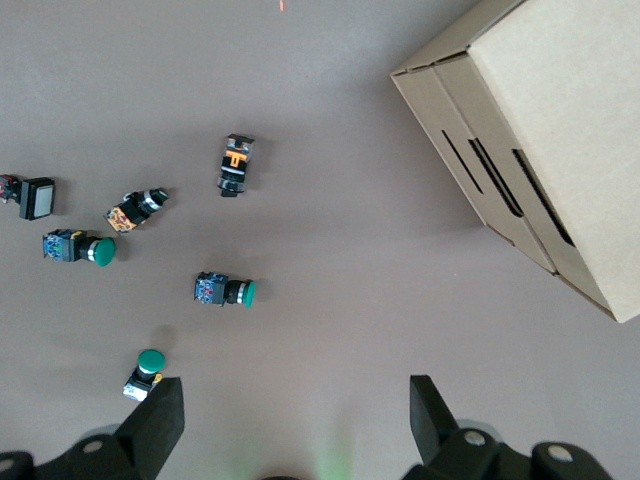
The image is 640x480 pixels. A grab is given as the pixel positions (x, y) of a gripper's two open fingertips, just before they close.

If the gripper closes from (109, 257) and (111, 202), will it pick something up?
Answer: No

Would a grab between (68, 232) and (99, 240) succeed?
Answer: No

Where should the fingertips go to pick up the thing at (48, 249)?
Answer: [[82, 223], [84, 262]]

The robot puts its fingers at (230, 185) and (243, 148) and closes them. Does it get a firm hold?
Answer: No

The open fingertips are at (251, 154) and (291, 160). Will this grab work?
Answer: No

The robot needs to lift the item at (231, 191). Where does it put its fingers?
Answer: [[217, 161], [256, 172]]

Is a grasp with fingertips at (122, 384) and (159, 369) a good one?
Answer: No

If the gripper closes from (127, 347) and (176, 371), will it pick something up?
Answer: Yes

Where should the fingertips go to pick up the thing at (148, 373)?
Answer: [[132, 362], [160, 378]]

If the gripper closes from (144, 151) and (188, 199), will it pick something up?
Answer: No

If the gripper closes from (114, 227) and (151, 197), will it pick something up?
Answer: No

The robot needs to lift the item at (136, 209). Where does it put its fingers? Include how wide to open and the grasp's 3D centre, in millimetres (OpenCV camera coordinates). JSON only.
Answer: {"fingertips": [[122, 188], [156, 222]], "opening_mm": 60, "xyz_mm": [-239, -47, 504]}

